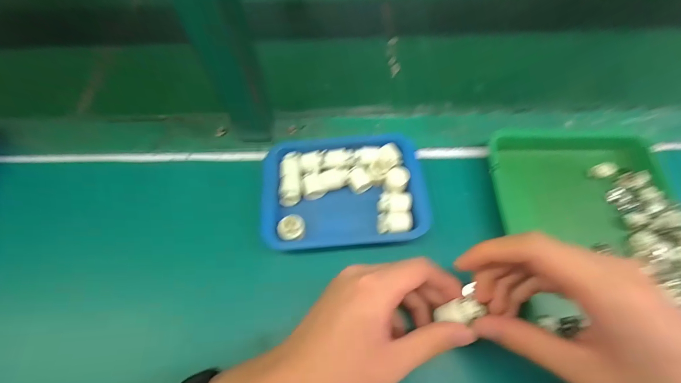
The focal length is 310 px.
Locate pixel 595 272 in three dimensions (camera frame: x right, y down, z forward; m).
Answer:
(0.140, 0.044, 0.170)

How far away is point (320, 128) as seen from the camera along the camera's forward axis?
0.370 meters

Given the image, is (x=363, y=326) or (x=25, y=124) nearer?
(x=363, y=326)

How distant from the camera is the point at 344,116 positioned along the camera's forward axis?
38.5 centimetres

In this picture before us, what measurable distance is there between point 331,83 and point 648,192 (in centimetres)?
35.6

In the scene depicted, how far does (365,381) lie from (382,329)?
34mm

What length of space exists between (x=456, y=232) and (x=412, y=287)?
0.143 metres

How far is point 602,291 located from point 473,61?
0.345 m

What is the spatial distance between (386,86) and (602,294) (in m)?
0.318

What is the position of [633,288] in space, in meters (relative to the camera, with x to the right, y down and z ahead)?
(0.153, 0.051, 0.163)

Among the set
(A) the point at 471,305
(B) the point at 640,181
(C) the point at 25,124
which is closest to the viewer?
(A) the point at 471,305

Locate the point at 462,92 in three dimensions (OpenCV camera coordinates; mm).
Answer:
(156, -127, 397)

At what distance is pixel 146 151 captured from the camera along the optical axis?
35.5 cm

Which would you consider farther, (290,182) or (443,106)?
(443,106)

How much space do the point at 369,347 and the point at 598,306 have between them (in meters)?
0.131

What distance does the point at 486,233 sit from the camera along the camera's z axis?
0.331m

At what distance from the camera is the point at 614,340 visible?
164 millimetres

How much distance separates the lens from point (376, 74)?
1.357 ft

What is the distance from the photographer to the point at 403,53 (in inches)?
16.84

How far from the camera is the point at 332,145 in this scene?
339 millimetres

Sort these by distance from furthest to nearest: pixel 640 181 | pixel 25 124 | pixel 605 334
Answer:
pixel 25 124, pixel 640 181, pixel 605 334

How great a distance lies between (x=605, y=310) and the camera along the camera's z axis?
166 mm

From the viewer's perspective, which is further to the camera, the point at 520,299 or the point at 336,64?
the point at 336,64
